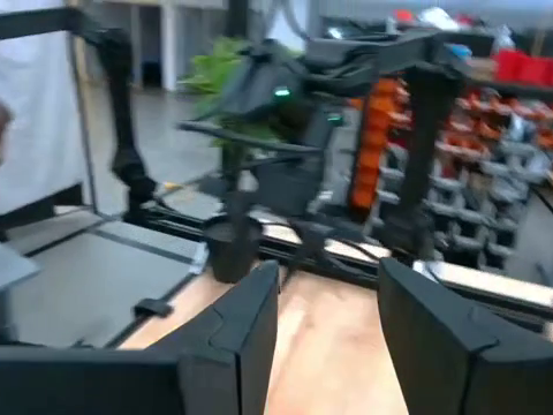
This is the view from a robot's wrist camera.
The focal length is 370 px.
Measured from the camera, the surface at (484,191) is 2.12 m away.
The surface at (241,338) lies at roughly 0.06 m from the camera.
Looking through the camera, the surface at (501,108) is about 1.94 m away.
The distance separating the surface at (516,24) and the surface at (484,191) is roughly 3.16 m.
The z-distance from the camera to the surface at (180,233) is 0.85 m.
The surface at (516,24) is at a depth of 4.05 m.
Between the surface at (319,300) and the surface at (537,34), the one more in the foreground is the surface at (319,300).
